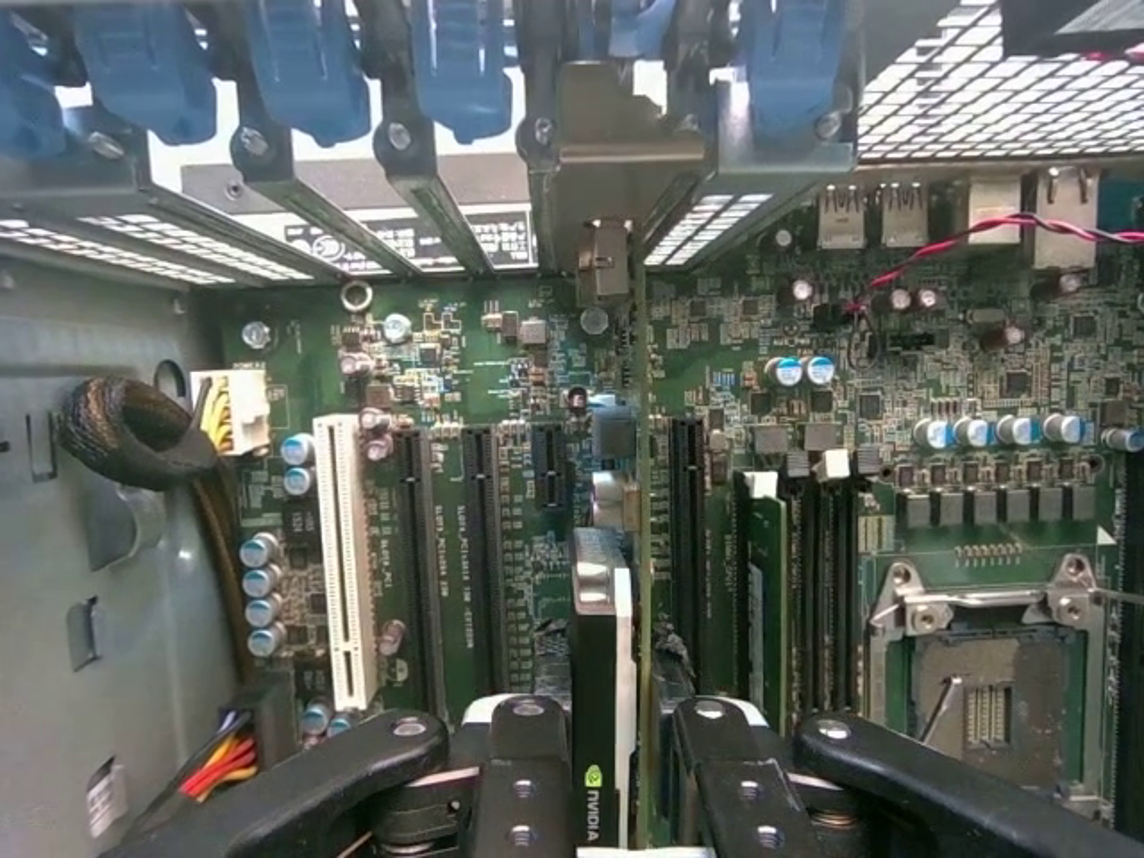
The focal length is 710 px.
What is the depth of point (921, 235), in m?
0.20
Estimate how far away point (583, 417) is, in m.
0.21
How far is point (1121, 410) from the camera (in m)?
0.22
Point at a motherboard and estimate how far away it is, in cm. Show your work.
Location: (883, 540)
Opposite edges: (241, 459), (1123, 534)
Span in pixels = √((1123 - 241)² + (534 - 459)²) = 885 px
Actual span ≈ 27.5 cm
Depth = focal length · actual span / span in pixels = 710 · 27.5 / 885 = 22.1 cm
